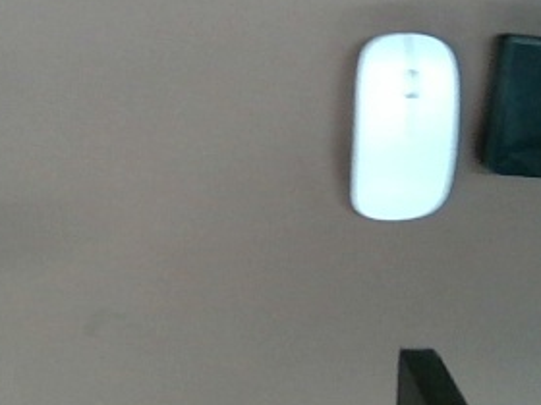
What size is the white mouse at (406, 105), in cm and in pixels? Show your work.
Physical size ~ 10.7 cm
Opposite edges: (402, 218), (409, 33)
Size in pixels = sqrt((409 - 402)**2 + (218 - 33)**2) = 185 px
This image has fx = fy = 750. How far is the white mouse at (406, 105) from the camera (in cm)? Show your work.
Distance from the camera = focal length * physical size / size in pixels = 750 * 10.7 / 185 = 43.4 cm
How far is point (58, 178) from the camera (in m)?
0.436
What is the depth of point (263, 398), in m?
0.479
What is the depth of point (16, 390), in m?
0.464
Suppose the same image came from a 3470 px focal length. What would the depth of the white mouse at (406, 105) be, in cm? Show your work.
Distance from the camera = focal length * physical size / size in pixels = 3470 * 10.7 / 185 = 200.7 cm
